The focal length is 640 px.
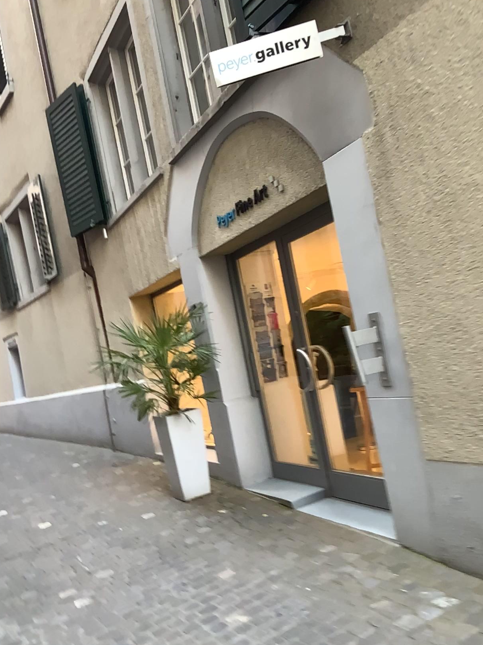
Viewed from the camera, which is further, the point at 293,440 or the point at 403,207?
the point at 293,440

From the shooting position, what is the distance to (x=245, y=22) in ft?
12.1

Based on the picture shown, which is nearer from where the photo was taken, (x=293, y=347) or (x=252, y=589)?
(x=252, y=589)

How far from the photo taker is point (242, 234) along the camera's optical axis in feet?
15.0

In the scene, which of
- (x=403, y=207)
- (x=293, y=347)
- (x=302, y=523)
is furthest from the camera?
(x=293, y=347)

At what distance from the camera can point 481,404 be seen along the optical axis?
2.81 meters

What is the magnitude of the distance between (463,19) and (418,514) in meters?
2.32

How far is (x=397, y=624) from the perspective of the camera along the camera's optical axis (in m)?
2.66

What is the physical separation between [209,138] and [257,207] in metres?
0.84

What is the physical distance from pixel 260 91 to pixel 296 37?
94cm

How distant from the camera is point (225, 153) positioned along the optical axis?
4.84 m

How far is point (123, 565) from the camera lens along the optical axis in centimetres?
393

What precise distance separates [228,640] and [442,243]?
1.99 m

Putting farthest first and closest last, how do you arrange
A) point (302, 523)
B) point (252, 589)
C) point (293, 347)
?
point (293, 347), point (302, 523), point (252, 589)

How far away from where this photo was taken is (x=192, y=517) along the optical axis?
472cm

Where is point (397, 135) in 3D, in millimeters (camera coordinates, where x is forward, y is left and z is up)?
(3018, -735, 876)

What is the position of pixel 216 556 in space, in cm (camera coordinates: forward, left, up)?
(382, 15, -141)

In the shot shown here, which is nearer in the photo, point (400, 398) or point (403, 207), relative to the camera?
point (403, 207)

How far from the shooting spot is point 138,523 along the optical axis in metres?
4.75

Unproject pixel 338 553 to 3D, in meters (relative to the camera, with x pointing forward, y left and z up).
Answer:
(3.52, -0.54, -1.28)

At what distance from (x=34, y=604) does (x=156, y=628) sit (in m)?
0.96

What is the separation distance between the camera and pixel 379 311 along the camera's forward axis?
3.33 m

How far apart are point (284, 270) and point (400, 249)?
1587 millimetres
